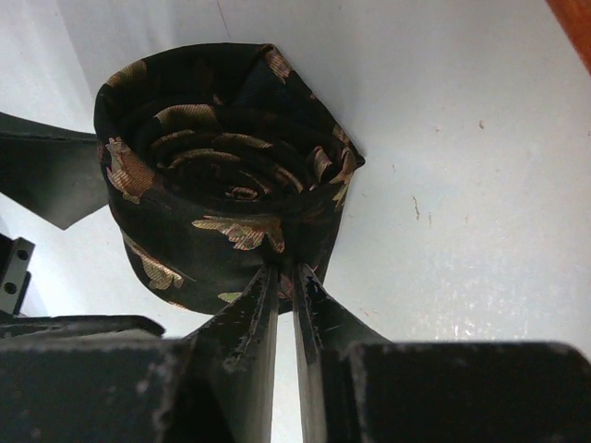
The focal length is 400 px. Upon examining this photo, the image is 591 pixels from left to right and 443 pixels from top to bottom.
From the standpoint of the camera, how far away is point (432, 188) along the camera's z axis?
144 mm

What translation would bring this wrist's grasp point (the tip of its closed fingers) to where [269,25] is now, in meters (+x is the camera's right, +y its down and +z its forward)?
(-0.006, -0.092, 0.000)

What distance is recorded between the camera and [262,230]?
13.1cm

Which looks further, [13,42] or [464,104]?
[13,42]

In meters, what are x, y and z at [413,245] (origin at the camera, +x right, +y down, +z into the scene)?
(0.047, 0.009, 0.159)

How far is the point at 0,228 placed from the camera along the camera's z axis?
41.7 centimetres

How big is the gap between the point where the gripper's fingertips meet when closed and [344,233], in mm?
38

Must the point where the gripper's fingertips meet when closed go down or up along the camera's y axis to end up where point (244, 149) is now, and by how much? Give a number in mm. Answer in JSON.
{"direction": "up", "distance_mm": 45}

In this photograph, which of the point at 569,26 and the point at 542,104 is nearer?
the point at 569,26

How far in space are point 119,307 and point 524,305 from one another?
1.024 ft

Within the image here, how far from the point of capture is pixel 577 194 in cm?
12.1

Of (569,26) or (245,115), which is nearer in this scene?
(569,26)

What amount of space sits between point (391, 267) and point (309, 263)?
39mm

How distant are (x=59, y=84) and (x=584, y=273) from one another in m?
0.283

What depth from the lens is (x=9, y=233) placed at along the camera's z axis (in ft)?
1.352

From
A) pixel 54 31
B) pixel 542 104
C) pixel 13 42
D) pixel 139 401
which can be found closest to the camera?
pixel 139 401

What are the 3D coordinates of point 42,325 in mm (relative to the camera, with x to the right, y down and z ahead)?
(-75, 31, 116)

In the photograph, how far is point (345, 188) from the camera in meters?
0.147

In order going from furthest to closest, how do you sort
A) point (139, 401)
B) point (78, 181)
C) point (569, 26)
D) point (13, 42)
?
point (13, 42) > point (78, 181) > point (569, 26) > point (139, 401)

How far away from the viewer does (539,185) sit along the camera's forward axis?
12.5 centimetres

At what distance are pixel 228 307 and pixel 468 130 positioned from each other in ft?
0.308

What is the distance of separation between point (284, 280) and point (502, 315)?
84mm

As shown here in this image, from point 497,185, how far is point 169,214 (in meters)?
0.108

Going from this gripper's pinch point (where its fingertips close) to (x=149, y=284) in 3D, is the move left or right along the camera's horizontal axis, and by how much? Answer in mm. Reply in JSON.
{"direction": "left", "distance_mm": 53}

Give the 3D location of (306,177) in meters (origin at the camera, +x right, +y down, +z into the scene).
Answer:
(0.004, -0.016, 0.146)

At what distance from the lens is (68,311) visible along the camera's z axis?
1.380ft

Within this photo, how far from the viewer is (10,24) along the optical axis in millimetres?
240
